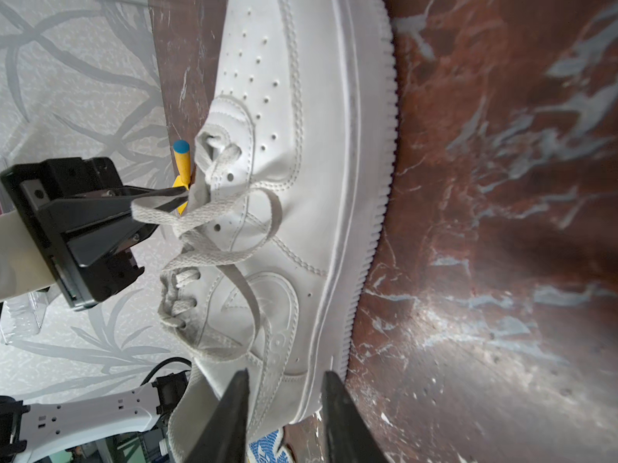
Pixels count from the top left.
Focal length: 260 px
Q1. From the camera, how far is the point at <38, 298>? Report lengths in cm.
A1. 52.6 cm

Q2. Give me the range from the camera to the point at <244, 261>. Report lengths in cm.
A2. 13.3 cm

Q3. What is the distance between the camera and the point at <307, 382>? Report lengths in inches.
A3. 6.4 in

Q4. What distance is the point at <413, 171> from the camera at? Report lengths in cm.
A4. 12.6 cm

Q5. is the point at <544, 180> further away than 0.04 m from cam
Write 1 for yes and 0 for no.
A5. 1

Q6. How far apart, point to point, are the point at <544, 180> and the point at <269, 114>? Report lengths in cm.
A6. 10.1 cm

